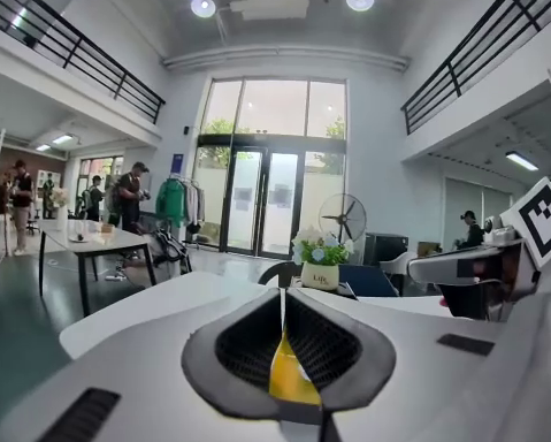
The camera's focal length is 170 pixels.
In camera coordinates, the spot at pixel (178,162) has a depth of 358 centimetres.
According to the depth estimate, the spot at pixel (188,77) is 352 centimetres from the camera.
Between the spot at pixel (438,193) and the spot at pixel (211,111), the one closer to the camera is the spot at pixel (438,193).
